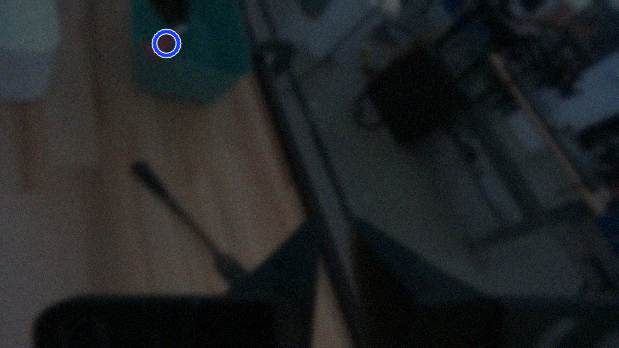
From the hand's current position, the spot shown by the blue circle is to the left.
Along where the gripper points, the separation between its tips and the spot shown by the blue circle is 30.1 cm.
